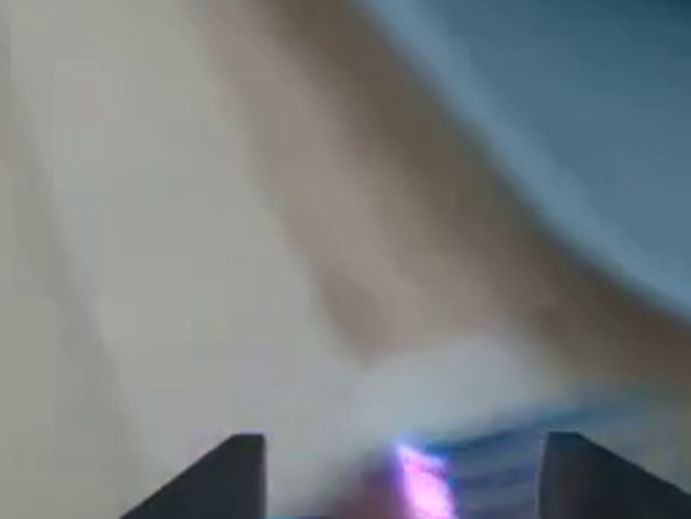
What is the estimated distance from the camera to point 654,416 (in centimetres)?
17.3

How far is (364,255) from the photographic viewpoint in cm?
18.1

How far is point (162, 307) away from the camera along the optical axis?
17.1cm

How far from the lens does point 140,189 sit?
181 mm

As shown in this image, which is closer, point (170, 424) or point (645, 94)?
point (170, 424)

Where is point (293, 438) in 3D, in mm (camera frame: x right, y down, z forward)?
(-10, 33, 163)

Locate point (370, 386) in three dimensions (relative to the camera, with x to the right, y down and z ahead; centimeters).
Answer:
(0.5, 2.4, 16.9)

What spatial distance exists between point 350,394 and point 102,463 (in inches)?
1.87

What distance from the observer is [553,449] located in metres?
0.103

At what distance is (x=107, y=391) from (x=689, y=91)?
0.145 metres

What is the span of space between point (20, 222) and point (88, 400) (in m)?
0.040

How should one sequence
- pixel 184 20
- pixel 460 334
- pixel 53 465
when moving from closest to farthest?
1. pixel 53 465
2. pixel 460 334
3. pixel 184 20

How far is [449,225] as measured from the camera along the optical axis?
186 mm

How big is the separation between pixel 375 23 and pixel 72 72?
0.069 meters

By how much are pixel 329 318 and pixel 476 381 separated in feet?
0.102

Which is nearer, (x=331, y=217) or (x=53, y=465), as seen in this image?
(x=53, y=465)

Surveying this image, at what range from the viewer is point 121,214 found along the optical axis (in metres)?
0.178

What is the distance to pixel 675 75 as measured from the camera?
20.9 centimetres

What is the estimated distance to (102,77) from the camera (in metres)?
0.192

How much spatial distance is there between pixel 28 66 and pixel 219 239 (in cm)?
5.8

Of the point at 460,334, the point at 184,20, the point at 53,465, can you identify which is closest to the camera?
the point at 53,465

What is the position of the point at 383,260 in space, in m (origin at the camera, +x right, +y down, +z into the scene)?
(0.008, 0.001, 0.181)

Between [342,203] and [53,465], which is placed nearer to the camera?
[53,465]
